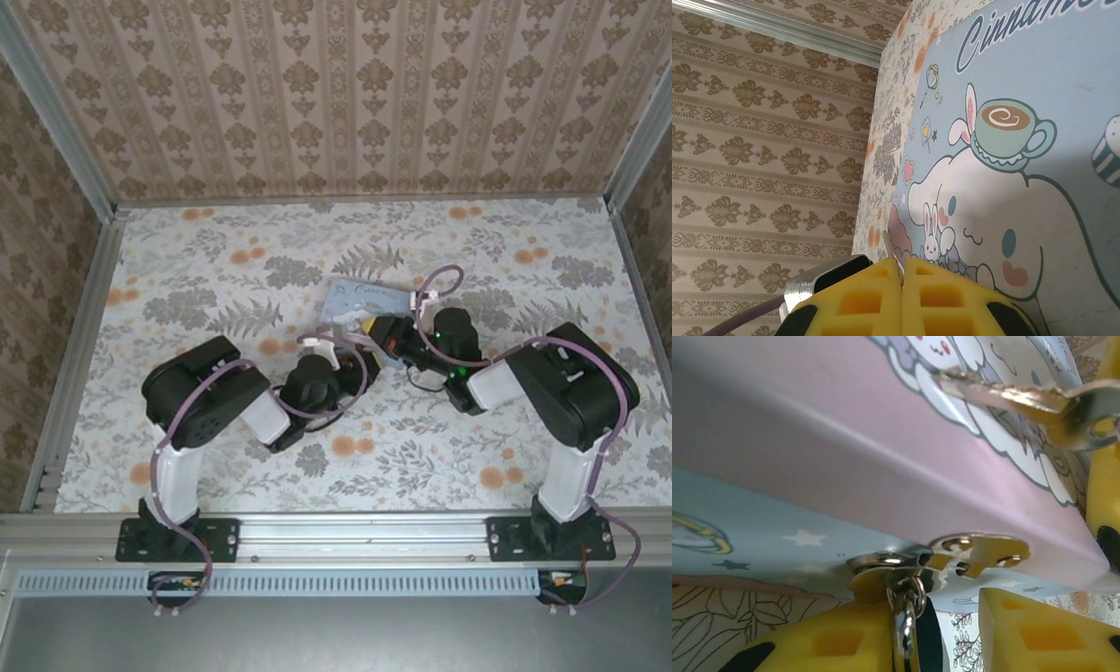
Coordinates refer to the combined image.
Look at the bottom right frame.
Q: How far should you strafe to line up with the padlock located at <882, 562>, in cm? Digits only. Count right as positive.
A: -1.2
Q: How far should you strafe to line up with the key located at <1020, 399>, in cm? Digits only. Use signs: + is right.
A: +1.1
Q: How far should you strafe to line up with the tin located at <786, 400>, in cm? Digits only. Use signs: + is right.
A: -1.5
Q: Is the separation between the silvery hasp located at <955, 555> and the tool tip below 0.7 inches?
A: no
